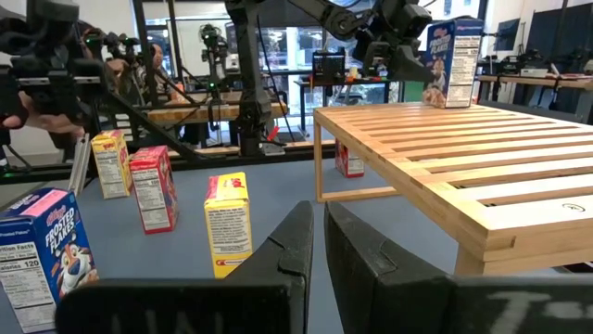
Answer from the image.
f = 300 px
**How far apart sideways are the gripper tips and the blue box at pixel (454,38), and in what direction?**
It's 0.214 m right.

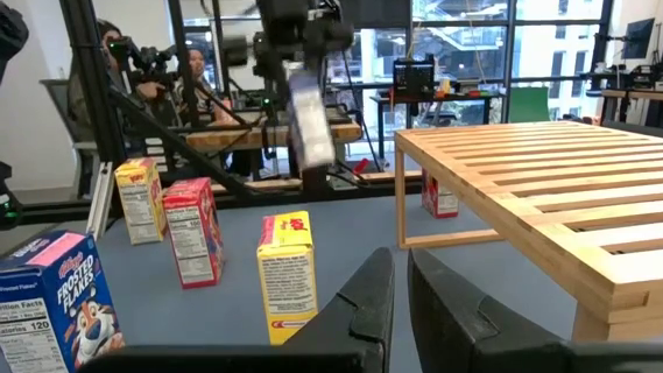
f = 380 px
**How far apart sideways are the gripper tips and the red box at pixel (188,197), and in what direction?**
It's 0.220 m left.

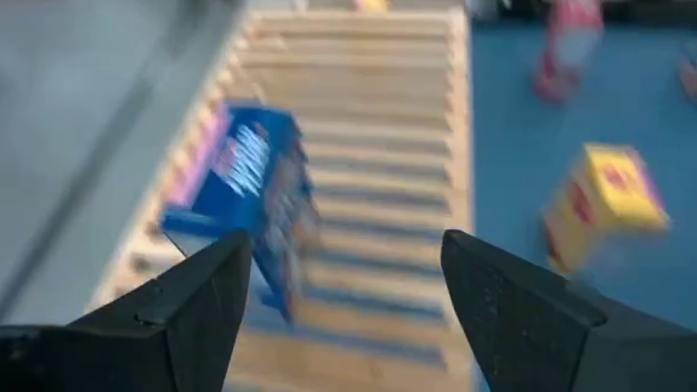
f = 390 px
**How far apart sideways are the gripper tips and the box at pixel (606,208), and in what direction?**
It's 0.233 m right.

